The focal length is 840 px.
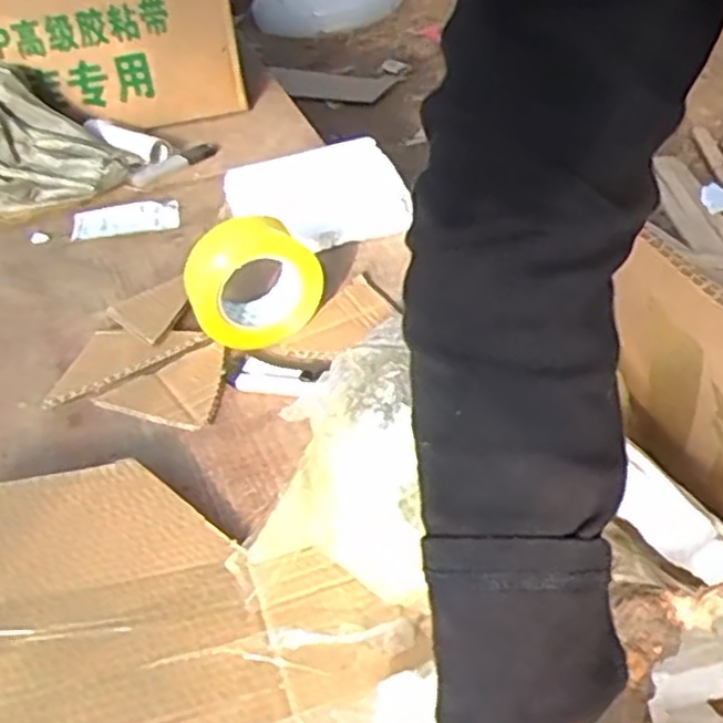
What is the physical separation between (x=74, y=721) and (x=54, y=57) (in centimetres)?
105.4

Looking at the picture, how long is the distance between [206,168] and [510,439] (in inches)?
38.66

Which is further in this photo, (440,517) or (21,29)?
(21,29)

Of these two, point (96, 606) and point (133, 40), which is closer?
point (96, 606)

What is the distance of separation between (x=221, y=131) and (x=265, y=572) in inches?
33.24

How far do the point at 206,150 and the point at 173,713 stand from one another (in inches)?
34.08

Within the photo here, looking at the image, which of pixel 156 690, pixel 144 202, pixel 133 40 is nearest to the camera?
pixel 156 690

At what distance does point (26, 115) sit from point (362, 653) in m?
0.874

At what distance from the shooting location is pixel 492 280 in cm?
28.2

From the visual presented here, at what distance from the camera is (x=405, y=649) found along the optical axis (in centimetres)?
55.5

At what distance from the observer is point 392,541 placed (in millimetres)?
518

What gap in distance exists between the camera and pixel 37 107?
1.178m

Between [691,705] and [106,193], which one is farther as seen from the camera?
[106,193]

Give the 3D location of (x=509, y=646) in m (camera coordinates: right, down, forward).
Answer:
(0.047, 0.090, 0.268)

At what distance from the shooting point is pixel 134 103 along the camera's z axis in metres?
1.275

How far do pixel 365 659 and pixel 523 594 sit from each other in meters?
0.307

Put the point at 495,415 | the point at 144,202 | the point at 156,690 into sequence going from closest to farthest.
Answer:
the point at 495,415 < the point at 156,690 < the point at 144,202

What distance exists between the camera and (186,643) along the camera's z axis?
0.566m

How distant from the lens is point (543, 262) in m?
0.282

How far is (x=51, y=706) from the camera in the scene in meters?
0.526

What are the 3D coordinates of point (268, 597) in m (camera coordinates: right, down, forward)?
(-0.065, 0.164, 0.588)

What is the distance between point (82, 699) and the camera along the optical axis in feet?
1.749

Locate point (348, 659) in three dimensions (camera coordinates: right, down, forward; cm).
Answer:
(-0.9, 19.4, 55.4)
